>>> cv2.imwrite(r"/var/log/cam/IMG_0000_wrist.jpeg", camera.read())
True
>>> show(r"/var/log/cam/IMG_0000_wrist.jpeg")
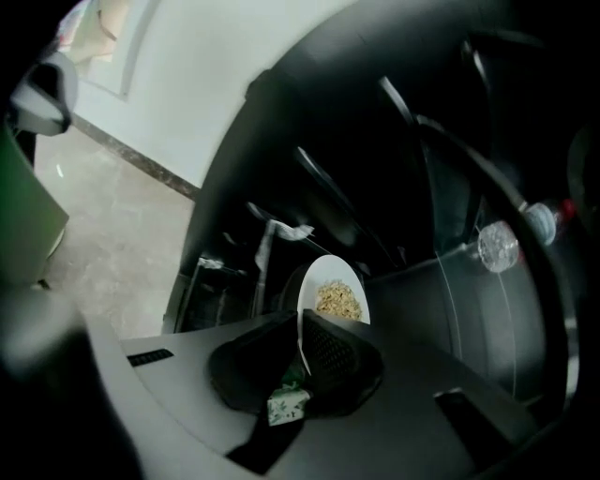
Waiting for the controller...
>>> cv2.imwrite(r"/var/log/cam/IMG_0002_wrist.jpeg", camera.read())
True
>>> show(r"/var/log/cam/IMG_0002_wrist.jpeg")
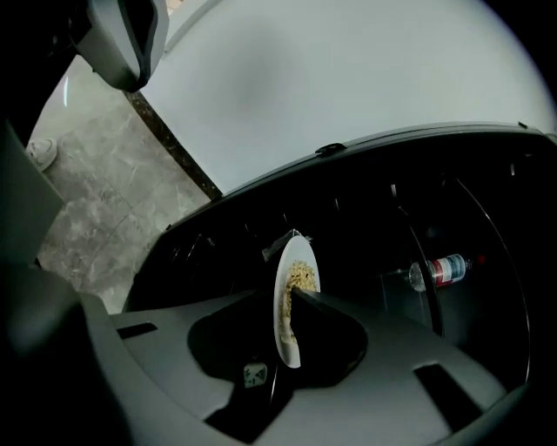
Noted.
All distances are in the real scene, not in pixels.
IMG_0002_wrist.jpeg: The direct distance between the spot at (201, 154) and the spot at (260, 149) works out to 22.1 centimeters.
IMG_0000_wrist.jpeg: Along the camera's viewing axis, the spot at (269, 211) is 13.6 centimeters out.
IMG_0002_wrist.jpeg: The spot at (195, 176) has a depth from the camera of 46.2 centimeters.
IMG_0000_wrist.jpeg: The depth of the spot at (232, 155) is 9.3 centimeters.
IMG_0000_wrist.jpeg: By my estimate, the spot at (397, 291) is 21.0 centimeters from the camera.
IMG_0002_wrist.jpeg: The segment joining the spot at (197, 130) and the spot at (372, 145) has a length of 49.6 centimeters.
